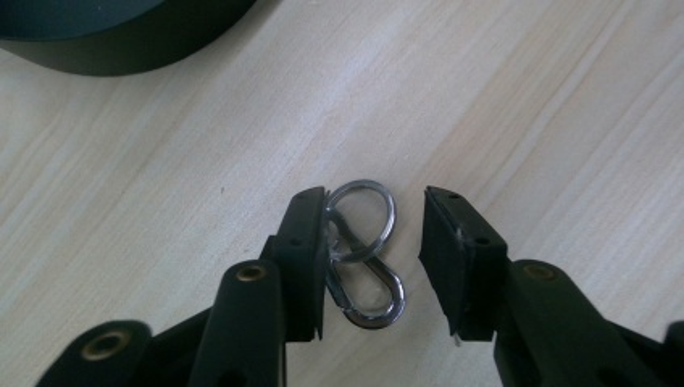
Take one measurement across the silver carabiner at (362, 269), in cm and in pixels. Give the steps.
Actual span ≈ 5.2 cm
Edges: (353, 183), (369, 327)
Span in pixels = √((369 − 353)² + (327 − 183)²) = 145 px
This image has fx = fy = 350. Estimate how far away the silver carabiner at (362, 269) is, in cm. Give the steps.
Depth = focal length × actual span / span in pixels = 350 × 5.2 / 145 = 12.6 cm
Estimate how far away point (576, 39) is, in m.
0.129
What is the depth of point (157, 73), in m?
0.134
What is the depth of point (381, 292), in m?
0.129
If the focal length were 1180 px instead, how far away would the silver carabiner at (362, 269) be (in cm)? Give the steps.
Depth = focal length × actual span / span in pixels = 1180 × 5.2 / 145 = 42.3 cm
